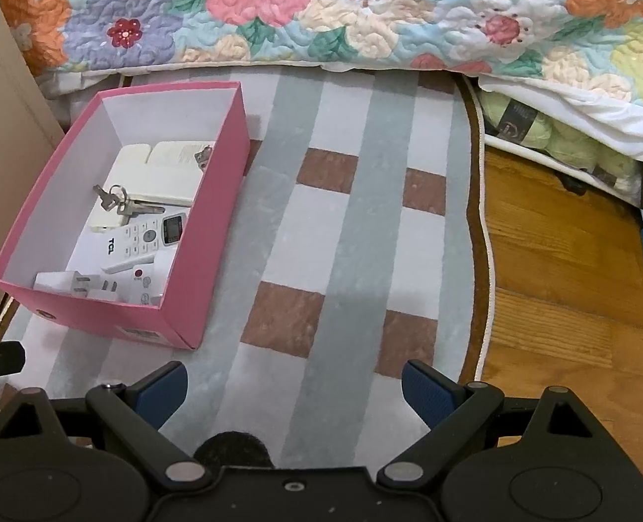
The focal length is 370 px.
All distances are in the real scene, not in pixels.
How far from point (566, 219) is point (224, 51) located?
519 mm

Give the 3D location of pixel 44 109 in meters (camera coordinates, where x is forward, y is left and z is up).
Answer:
(0.361, 0.362, 0.211)

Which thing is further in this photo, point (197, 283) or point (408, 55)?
point (408, 55)

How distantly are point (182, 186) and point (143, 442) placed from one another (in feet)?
1.29

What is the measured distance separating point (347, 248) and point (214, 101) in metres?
0.23

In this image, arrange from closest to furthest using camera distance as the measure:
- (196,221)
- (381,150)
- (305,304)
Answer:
(196,221) < (305,304) < (381,150)

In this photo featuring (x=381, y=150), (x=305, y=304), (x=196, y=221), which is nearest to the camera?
(x=196, y=221)

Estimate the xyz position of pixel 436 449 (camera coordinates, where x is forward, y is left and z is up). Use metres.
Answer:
(0.062, -0.023, -0.036)

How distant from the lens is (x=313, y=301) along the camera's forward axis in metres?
0.37

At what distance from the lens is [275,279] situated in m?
0.38

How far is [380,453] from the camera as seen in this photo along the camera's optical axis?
0.30 m

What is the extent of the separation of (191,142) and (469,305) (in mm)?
394

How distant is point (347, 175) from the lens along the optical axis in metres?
0.45

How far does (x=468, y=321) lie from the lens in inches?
14.20

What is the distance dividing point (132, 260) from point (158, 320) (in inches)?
5.43

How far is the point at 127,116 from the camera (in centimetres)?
41.7

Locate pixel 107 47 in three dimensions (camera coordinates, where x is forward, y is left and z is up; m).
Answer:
(0.368, 0.274, 0.289)

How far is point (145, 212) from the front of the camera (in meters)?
0.41

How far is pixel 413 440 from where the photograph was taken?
0.30m

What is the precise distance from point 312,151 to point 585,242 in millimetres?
402

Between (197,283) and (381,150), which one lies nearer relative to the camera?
(197,283)

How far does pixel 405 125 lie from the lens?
47.4 centimetres
